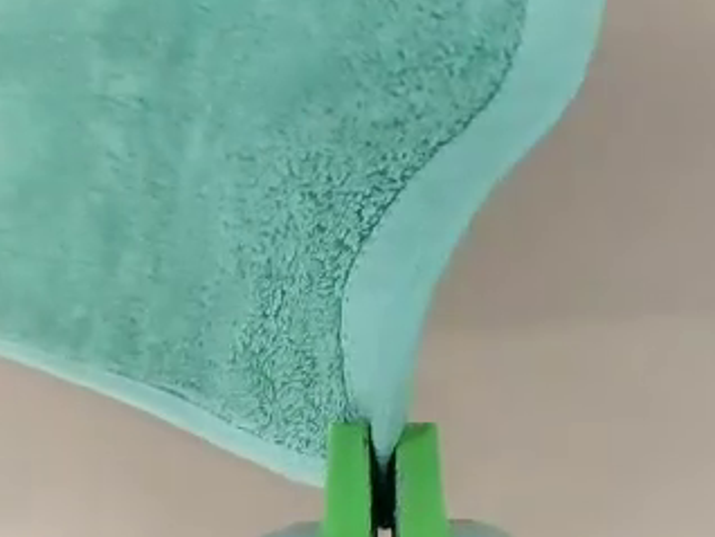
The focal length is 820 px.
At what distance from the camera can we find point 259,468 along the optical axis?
0.321 metres

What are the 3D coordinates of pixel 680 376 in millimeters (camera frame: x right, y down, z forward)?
(127, 43, 302)

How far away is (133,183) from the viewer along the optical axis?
30.6 centimetres

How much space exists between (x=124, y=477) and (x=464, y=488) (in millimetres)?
141

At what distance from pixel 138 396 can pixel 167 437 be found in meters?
0.020

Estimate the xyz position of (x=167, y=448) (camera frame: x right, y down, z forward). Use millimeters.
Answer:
(-78, 74, 324)

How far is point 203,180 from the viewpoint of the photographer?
30.1 cm

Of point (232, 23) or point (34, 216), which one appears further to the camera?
point (34, 216)

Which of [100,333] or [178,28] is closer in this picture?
[178,28]

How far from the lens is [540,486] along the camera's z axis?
31.3 cm

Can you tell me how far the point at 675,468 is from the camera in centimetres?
30.7

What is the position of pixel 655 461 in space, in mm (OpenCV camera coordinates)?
(119, 78, 307)

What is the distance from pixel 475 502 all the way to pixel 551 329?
3.01 inches

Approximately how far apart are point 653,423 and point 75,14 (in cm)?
28.1

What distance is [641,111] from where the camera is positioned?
0.290 meters

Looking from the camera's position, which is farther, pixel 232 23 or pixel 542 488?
pixel 542 488

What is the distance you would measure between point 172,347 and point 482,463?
130 millimetres

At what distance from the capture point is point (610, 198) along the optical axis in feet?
0.971

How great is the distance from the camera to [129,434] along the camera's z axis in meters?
0.325

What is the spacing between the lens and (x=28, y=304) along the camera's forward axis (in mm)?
320

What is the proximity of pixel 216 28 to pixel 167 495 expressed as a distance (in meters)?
0.189
